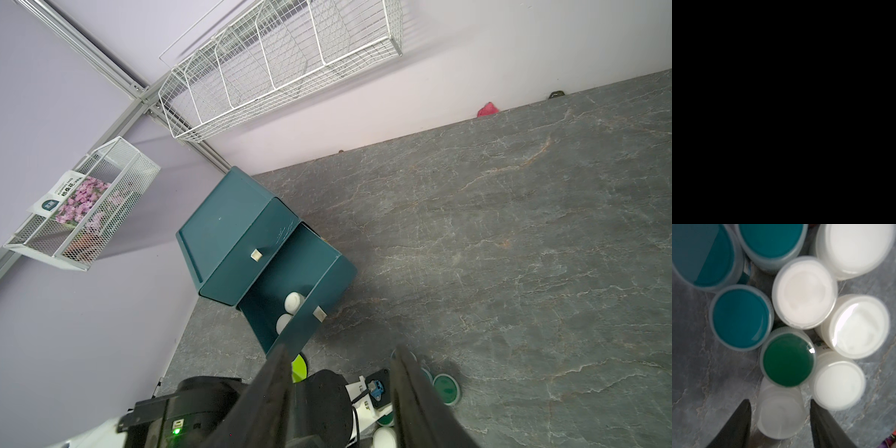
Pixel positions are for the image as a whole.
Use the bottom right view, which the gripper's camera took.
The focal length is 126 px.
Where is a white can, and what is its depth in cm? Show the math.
Location: (779, 414)
Opposite edges: (756, 404), (806, 419)
Apparent span = √((806 - 756)² + (419 - 404)²) = 52 px
Real span ≈ 3.4 cm
Depth = focal length × real span / apparent span = 126 × 3.4 / 52 = 8.2 cm
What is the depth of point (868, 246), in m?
0.06
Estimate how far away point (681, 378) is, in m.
0.11
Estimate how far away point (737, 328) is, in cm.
6.7
